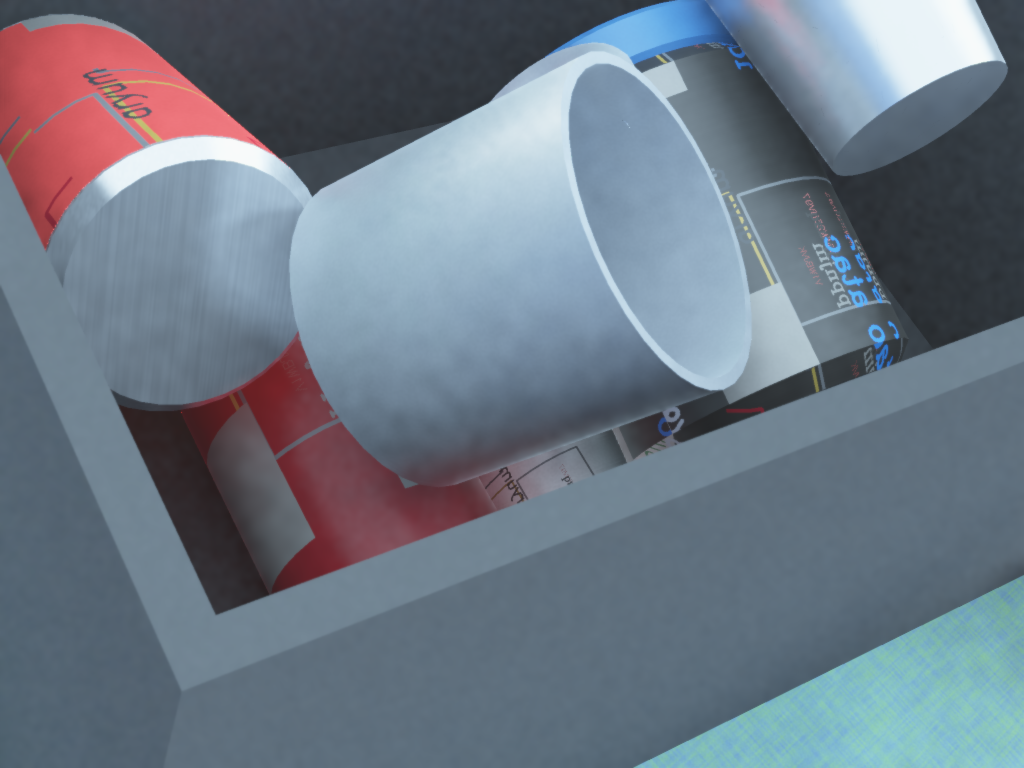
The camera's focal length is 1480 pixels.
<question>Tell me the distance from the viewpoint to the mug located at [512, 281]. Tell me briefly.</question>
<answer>The mug located at [512, 281] lies at roughly 32.0 cm from the camera.</answer>
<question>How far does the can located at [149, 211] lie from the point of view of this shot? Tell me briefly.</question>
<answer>In camera coordinates, the can located at [149, 211] has a depth of 34.6 cm.</answer>
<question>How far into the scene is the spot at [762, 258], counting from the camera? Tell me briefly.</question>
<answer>The spot at [762, 258] sits 39.6 cm from the camera.</answer>
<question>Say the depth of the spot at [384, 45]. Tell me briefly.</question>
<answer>In camera coordinates, the spot at [384, 45] has a depth of 51.8 cm.</answer>
